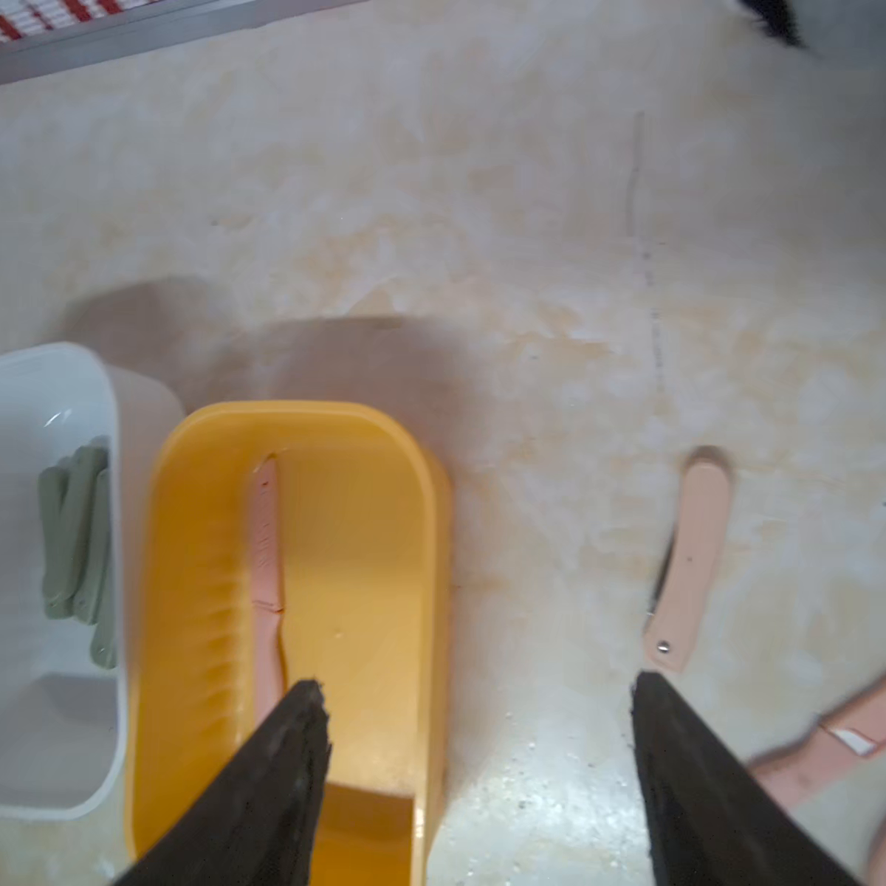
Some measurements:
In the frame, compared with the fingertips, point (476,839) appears lower.
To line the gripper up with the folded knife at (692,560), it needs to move 112 mm right.
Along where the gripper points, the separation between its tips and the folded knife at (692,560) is 139 mm.
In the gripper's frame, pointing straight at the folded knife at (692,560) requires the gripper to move down.
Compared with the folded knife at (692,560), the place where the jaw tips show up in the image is lower.
